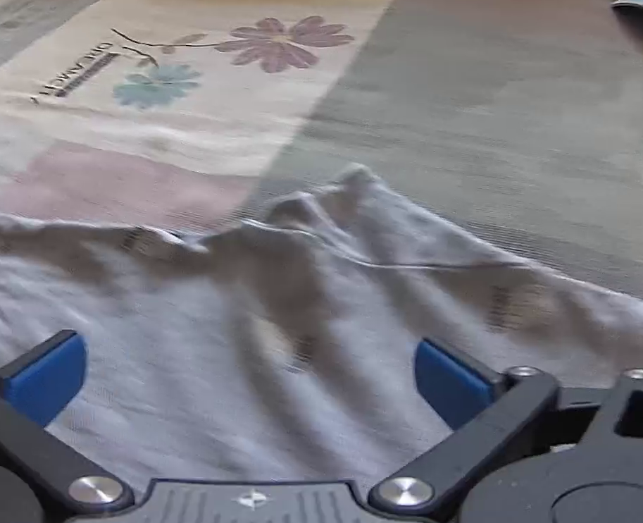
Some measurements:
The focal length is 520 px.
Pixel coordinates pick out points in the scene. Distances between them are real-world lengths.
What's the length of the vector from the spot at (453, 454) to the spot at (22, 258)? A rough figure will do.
A straight line from the spot at (453, 454) to the spot at (22, 258) would be 26 centimeters long.
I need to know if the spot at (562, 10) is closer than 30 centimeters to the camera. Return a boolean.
false
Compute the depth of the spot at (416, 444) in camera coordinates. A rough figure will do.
Along the camera's viewing axis, the spot at (416, 444) is 18 centimeters out.
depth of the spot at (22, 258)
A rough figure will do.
The spot at (22, 258) lies at roughly 25 centimeters from the camera.
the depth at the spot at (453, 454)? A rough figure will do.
The spot at (453, 454) is at a depth of 7 centimeters.
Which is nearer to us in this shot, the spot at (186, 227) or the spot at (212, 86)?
Of the spot at (186, 227) and the spot at (212, 86), the one in front from the camera's view is the spot at (186, 227).
